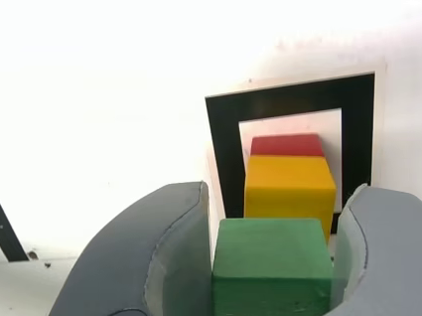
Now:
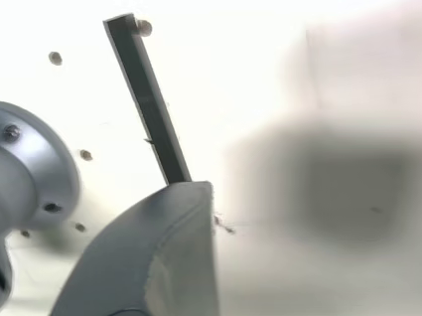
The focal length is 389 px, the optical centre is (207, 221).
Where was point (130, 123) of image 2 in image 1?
out of view
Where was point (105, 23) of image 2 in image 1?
out of view
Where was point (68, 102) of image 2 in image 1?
out of view
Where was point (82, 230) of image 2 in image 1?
out of view
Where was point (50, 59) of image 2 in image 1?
out of view
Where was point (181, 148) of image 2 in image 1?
out of view
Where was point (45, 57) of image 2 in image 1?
out of view
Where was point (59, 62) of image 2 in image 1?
out of view
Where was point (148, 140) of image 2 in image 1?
out of view
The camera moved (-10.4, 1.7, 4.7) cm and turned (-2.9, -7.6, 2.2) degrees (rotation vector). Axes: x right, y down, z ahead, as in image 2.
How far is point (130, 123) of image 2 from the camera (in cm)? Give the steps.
In image 1: out of view, so can't triangulate
Depth ~ 25.7 cm
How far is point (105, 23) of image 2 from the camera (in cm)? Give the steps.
In image 1: out of view, so can't triangulate
Depth ~ 22.4 cm
